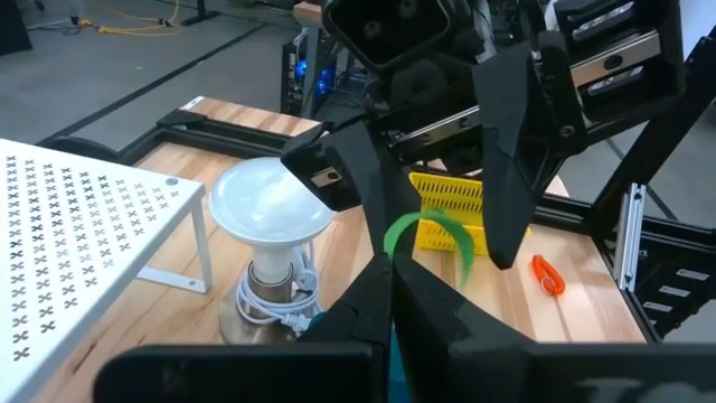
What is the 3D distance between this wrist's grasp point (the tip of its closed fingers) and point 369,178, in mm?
63

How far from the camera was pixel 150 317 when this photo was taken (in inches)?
14.16

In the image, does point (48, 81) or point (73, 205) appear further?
point (48, 81)

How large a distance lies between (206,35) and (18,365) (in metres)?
4.483

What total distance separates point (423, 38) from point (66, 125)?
2.718 meters

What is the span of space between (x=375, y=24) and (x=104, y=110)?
2828mm

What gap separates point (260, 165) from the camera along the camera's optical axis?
0.944ft

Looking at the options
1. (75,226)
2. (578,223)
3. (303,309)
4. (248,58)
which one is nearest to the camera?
(75,226)

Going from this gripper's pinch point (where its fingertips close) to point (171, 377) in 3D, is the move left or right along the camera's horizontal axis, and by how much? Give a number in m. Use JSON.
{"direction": "left", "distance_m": 0.029}

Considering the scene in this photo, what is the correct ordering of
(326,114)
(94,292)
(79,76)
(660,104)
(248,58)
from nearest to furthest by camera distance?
(660,104) < (94,292) < (326,114) < (79,76) < (248,58)

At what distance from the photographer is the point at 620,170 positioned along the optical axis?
20.53 inches

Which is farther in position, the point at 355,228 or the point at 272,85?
the point at 272,85

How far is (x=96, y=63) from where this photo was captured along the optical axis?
2.943m

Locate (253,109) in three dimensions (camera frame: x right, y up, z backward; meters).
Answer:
(-0.225, 0.202, -0.763)

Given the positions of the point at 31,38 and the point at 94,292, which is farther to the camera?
the point at 31,38

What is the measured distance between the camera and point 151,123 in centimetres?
231.8

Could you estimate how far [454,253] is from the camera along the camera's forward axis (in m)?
0.504

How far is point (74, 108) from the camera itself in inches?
92.19

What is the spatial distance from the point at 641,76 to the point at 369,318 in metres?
0.161

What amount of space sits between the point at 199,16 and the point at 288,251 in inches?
200.24

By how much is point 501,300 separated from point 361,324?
0.434 m

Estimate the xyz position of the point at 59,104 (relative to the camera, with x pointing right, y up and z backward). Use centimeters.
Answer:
(-197.4, 65.9, -235.3)

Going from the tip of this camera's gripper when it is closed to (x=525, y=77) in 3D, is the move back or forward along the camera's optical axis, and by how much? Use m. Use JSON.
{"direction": "forward", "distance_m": 0.022}

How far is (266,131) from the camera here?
66.3 centimetres

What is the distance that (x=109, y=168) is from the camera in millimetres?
315

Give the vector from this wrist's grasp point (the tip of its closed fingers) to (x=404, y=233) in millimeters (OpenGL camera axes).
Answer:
(8, 7, -43)

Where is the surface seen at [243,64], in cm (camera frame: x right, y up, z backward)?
(-110.3, 132.6, -340.3)
